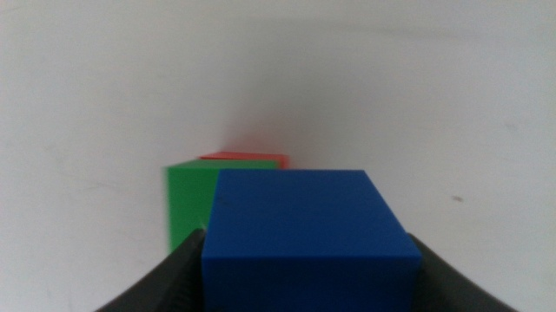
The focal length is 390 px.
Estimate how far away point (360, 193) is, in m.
0.132
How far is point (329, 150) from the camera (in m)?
0.273
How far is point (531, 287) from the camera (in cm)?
26.7
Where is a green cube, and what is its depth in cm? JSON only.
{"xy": [192, 176], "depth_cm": 17.7}
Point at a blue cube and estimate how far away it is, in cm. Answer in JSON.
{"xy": [309, 250], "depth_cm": 9.2}
